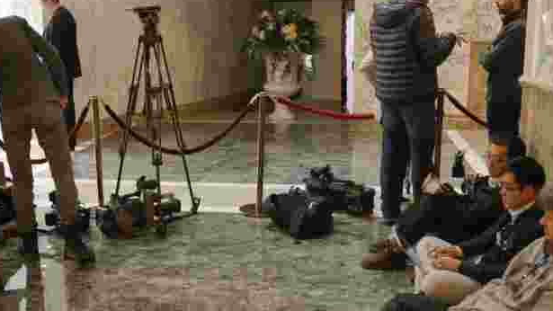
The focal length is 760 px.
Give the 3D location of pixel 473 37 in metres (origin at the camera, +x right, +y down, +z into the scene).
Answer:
(2.39, -1.44, 9.56)

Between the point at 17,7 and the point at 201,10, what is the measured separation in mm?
4618

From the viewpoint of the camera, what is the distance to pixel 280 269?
4685 mm

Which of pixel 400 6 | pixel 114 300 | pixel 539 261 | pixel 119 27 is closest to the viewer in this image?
pixel 539 261

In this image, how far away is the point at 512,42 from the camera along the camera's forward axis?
5.37 m

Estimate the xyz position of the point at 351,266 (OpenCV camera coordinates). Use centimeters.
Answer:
(46, 69, 473)

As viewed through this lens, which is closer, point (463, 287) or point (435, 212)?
point (463, 287)

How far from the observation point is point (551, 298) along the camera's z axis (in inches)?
112

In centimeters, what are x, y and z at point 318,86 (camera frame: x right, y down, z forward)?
(89, -147, 1647)

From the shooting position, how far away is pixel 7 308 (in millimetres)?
4038

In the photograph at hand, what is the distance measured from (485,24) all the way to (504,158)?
5820 millimetres

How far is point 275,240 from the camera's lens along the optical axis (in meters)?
5.29

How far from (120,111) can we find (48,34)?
2.45 metres

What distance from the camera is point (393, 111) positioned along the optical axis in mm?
5308

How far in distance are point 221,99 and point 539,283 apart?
37.3 feet

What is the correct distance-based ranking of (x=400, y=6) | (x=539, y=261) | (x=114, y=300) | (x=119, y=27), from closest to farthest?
(x=539, y=261) → (x=114, y=300) → (x=400, y=6) → (x=119, y=27)

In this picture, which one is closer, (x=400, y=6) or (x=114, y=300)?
(x=114, y=300)

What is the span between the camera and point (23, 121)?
4635 millimetres

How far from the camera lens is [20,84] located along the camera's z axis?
4587 millimetres

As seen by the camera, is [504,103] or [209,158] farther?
[209,158]

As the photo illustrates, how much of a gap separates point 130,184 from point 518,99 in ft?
11.2

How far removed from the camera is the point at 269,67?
1217 cm

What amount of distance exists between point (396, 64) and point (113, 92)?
5.83m
